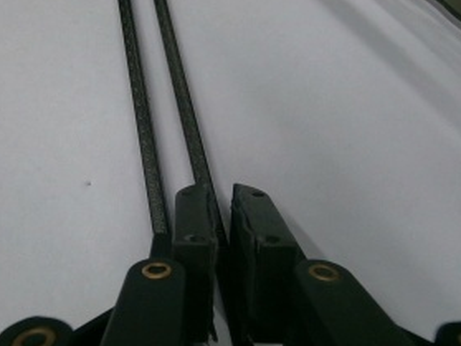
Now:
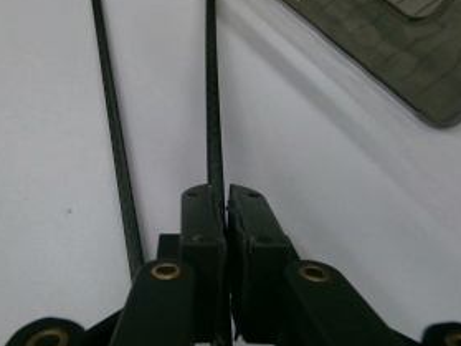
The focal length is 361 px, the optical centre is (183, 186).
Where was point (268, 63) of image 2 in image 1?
[321, 4]
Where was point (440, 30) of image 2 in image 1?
out of view
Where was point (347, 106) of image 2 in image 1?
[420, 56]
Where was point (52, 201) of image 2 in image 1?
[67, 171]
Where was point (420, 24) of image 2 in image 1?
out of view
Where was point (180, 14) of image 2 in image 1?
out of view
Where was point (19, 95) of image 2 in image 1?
[26, 47]
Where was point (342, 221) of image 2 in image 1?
[412, 197]
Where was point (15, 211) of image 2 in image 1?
[27, 182]
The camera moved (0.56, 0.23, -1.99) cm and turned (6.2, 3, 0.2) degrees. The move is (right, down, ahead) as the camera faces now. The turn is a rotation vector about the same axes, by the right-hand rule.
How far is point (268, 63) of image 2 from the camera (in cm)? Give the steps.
In image 1: (321, 4)
Lens distortion: small
Without the rotation = (321, 4) rotated by (-6.2, -3, -0.2) degrees = (293, 53)
Parallax in x = 293 − 268 = 25 px
Pixels from centre = 293 − 183 = 110 px
Depth = (focal length × move right − pixels from centre × move ahead) ÷ parallax = (361 × 0.56 − 110 × (-1.99)) ÷ 25 = (202.16 − (-218.9)) ÷ 25 = 421.06 ÷ 25 = 16.8 cm
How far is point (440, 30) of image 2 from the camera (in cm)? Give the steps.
In image 1: out of view, so can't triangulate
Estimated depth ≈ 12.7 cm
